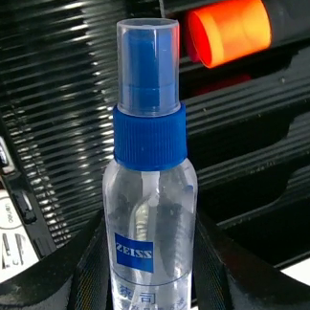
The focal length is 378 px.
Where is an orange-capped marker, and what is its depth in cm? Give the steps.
Position in the image: (228, 31)
Edges: (184, 44), (268, 19)
Span in pixels = √((268 − 184)² + (44 − 19)²) = 88 px
True span ≈ 4.1 cm
Depth = focal length × true span ÷ span in pixels = 378 × 4.1 ÷ 88 = 17.6 cm
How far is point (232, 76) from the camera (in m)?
0.208
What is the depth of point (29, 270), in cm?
8.5
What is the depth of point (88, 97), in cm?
18.9
